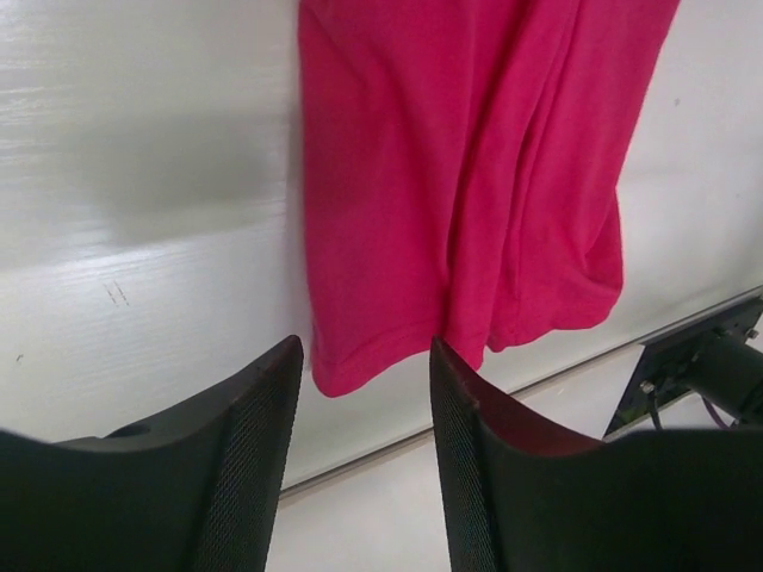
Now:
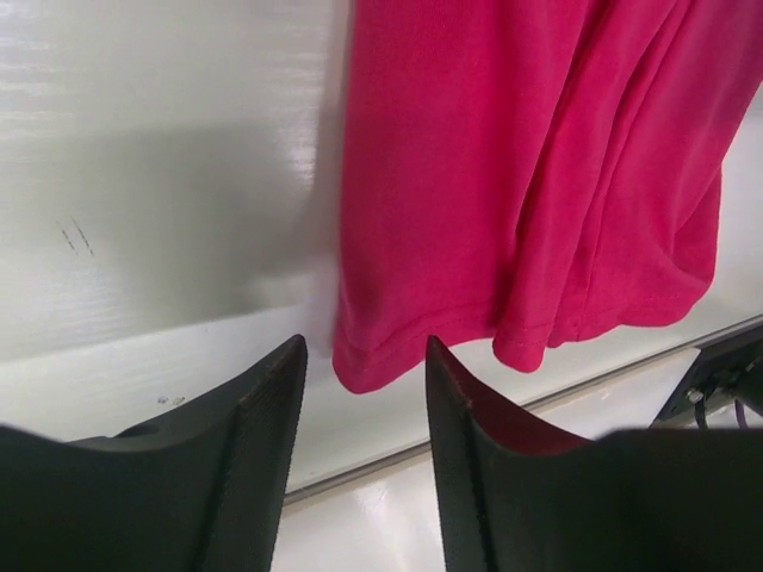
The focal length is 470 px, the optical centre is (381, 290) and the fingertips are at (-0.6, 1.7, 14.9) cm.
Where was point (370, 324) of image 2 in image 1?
[337, 342]
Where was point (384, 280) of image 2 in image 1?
[346, 306]
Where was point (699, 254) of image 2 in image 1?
[609, 267]
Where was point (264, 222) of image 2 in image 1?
[249, 271]
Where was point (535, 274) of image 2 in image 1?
[465, 295]
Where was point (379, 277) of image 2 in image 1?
[341, 304]
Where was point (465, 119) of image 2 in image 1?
[392, 186]
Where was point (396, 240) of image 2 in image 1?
[351, 276]
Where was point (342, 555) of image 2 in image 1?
[336, 545]
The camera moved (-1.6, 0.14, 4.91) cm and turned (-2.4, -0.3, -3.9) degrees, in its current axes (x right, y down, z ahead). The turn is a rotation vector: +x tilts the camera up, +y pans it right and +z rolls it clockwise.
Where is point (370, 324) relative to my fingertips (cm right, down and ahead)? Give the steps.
In image 1: (337, 342)
Lens distortion: small
With the camera's turn undone = (337, 342) rotated by (2.4, 0.3, 3.9) degrees = (337, 319)
Disparity in x = 337 - 370 = -33 px
Pixels from centre = 337 - 381 = -44 px
Depth = (focal length * move right - pixels from centre * move ahead) / disparity = (470 * (-1.6) - (-44) * 4.91) / (-33) = (-752 - (-216.04)) / (-33) = -535.96 / (-33) = 16.2 cm
Right of the camera = (x - centre x) * depth / focal length = (370 - 381) * 16.2 / 470 = -0.4 cm
Down from the camera = (y - centre y) * depth / focal length = (324 - 290) * 16.2 / 470 = 1.2 cm
From the fingertips = (right, down, depth) - fingertips = (-0.4, 1.2, 16.2) - (-0.6, 1.7, 14.9) = (0.2, -0.5, 1.3) cm
Between the fingers? maybe
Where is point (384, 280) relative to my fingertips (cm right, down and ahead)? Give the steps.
In image 1: (346, 306)
Lens distortion: small
With the camera's turn undone = (346, 306) rotated by (2.4, 0.3, 3.9) degrees = (348, 284)
Disparity in x = 348 - 384 = -36 px
Pixels from centre = 348 - 381 = -33 px
Depth = (focal length * move right - pixels from centre * move ahead) / disparity = (470 * (-1.6) - (-33) * 4.91) / (-36) = (-752 - (-162.03)) / (-36) = -589.97 / (-36) = 16.4 cm
Right of the camera = (x - centre x) * depth / focal length = (384 - 381) * 16.4 / 470 = 0.1 cm
Down from the camera = (y - centre y) * depth / focal length = (280 - 290) * 16.4 / 470 = -0.3 cm
From the fingertips = (right, down, depth) - fingertips = (0.1, -0.3, 16.4) - (-0.6, 1.7, 14.9) = (0.7, -2.0, 1.5) cm
Between the fingers? no
